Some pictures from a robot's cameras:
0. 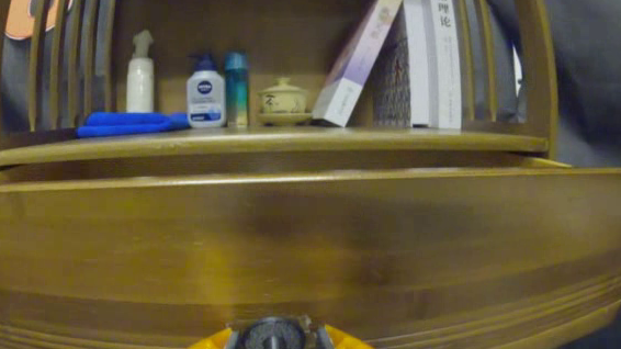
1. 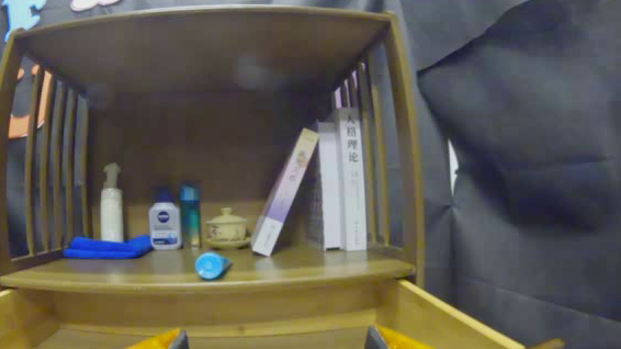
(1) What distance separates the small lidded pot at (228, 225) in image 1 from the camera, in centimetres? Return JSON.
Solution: {"answer_cm": 64.0}
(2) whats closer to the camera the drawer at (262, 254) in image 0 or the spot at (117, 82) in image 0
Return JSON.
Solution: {"answer": "drawer at (262, 254) in image 0"}
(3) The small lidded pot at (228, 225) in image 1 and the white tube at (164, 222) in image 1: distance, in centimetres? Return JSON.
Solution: {"answer_cm": 13.7}
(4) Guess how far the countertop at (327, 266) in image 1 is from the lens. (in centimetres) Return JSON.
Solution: {"answer_cm": 46.4}
